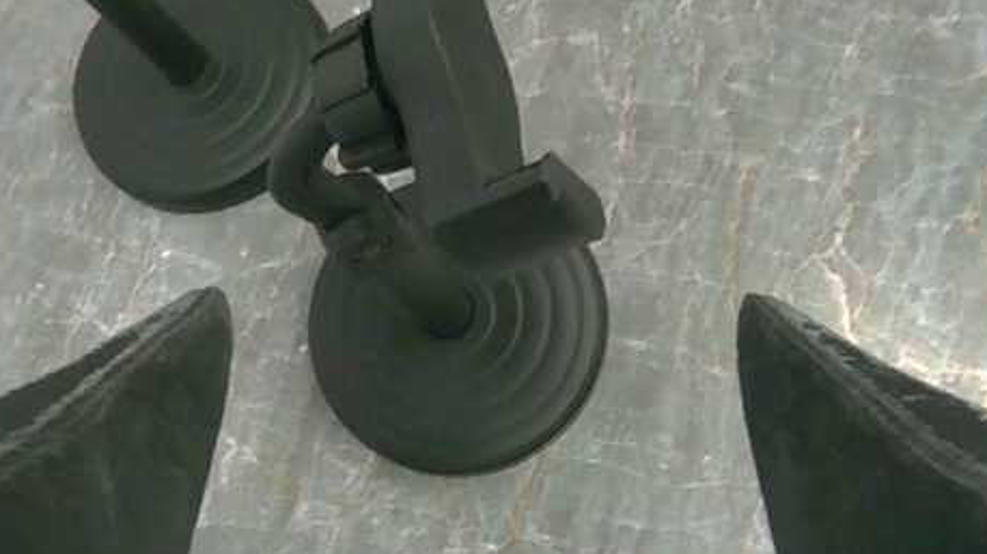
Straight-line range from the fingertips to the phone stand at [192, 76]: 26.6 cm.
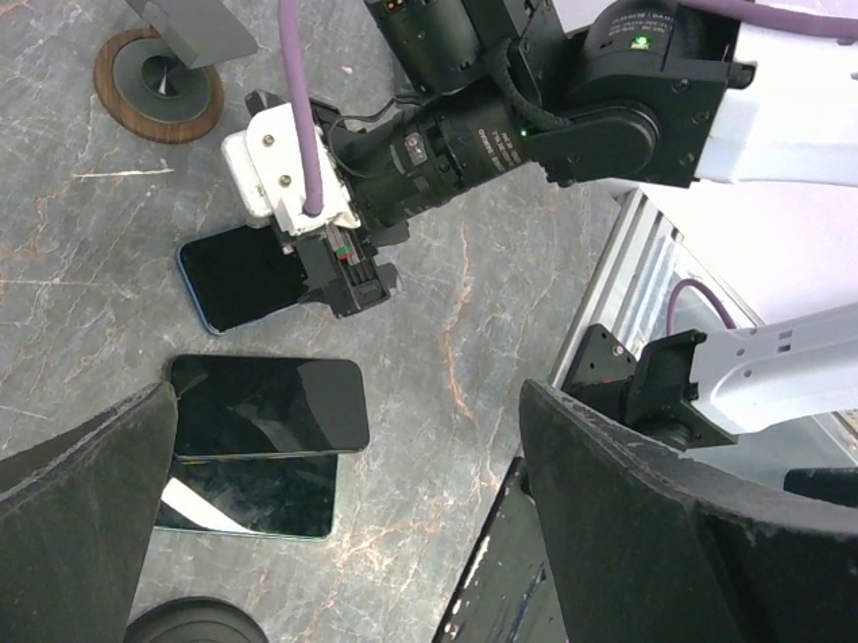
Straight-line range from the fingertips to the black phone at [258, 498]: 27.0 cm.
